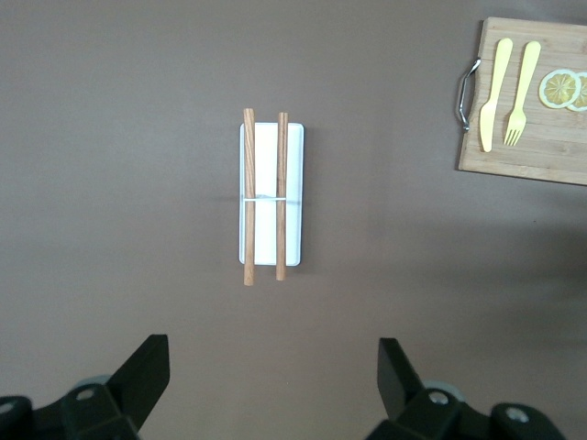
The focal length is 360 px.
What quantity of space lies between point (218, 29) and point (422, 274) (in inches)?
21.08

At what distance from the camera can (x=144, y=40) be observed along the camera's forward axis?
23.11 inches

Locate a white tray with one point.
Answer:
(271,194)

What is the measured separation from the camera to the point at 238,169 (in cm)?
60.7

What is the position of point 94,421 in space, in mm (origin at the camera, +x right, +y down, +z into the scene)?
(-55, 54, 96)

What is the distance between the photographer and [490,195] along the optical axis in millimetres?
594

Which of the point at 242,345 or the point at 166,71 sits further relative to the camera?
the point at 242,345

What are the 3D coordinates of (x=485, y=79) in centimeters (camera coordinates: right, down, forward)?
(30.1, -23.0, 56.0)

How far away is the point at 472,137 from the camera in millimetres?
571

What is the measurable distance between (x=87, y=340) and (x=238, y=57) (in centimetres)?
57.5

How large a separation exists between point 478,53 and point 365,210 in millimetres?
307

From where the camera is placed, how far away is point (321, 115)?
0.591m

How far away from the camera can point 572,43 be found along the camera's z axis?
0.549m

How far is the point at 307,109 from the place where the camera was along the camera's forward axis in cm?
59.1

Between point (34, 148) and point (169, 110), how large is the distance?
0.250m

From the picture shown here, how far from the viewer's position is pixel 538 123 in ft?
1.843

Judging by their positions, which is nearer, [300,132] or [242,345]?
[300,132]
